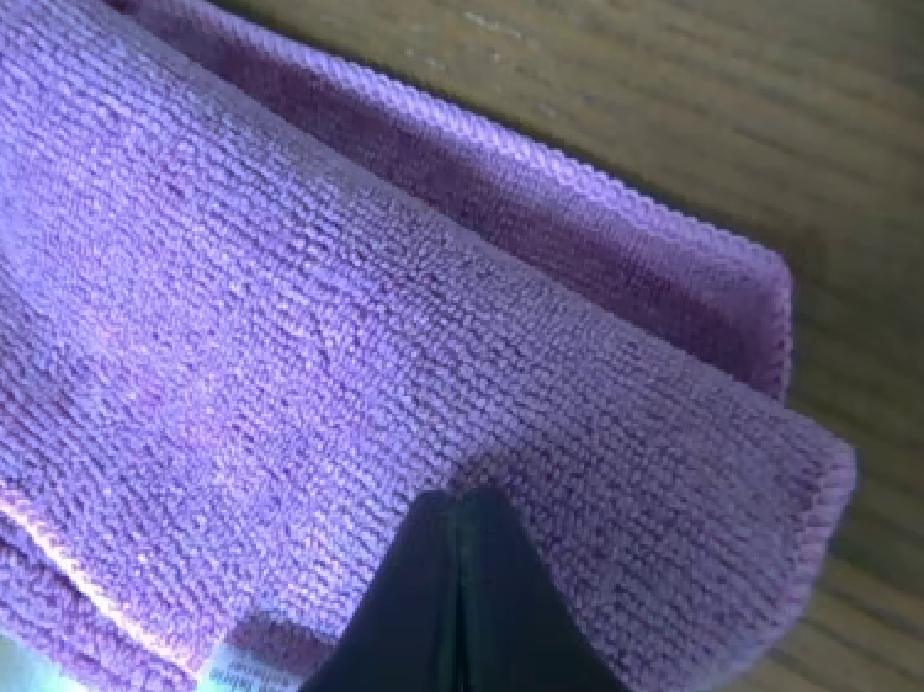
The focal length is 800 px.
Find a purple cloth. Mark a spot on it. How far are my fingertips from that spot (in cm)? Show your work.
Where the fingertips would meet: at (446, 550), depth ≈ 9.5 cm
Purple cloth: at (136, 296), depth ≈ 12.3 cm
Ahead = object depth - fingertip depth = 12.3 - 9.5 = 2.8 cm
Right of the fingertips ≈ -4.8 cm
Down from the fingertips ≈ -2.9 cm
Straight-line distance = sqrt(ahead^2 + right^2 + down^2) = sqrt(2.8^2 + (-4.8)^2 + (-2.9)^2) = 6.3 cm
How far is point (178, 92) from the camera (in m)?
0.12
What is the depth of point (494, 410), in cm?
10.4
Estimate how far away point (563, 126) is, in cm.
14.7
